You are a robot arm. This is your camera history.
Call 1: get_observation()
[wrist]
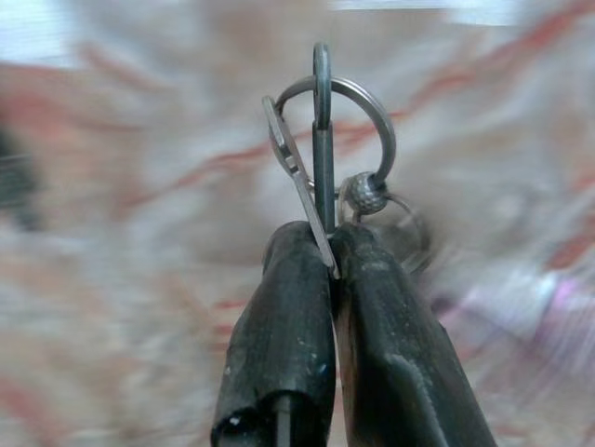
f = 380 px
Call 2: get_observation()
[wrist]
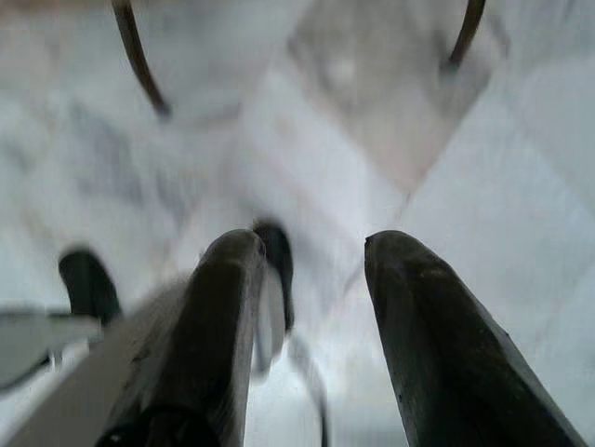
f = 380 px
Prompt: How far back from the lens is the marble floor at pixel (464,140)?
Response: 0.602 m

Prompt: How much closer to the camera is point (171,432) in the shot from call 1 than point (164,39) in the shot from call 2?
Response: 0.290 m

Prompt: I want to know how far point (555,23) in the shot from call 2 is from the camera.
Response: 0.590 m

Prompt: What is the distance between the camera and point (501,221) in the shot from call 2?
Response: 0.613 m

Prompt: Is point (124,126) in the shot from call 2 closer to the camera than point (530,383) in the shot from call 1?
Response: no

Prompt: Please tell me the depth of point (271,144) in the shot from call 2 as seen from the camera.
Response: 0.613 m

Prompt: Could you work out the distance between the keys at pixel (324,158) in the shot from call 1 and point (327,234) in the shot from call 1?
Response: 0.019 m

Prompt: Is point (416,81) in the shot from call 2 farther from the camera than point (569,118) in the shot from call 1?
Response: yes

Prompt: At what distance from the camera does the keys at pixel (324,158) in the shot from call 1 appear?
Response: 0.093 m

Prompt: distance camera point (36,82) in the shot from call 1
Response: 0.164 m

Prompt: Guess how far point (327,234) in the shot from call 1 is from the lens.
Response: 0.088 m

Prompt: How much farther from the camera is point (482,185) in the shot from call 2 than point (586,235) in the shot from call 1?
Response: 0.314 m

